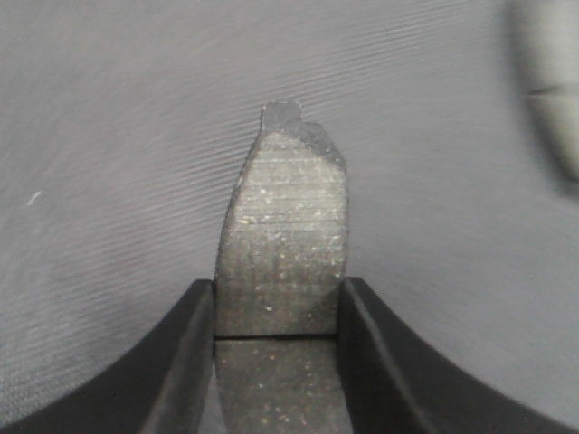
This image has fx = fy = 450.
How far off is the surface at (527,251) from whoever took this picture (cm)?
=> The camera is 24.0 cm from the surface at (527,251).
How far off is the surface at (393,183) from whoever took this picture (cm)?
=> The camera is 21.4 cm from the surface at (393,183).
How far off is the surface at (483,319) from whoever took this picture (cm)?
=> The camera is 22.8 cm from the surface at (483,319).
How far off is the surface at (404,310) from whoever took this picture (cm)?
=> The camera is 21.3 cm from the surface at (404,310).
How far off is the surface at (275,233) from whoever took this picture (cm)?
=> The camera is 11.2 cm from the surface at (275,233).
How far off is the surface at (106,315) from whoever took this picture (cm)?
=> The camera is 17.0 cm from the surface at (106,315).
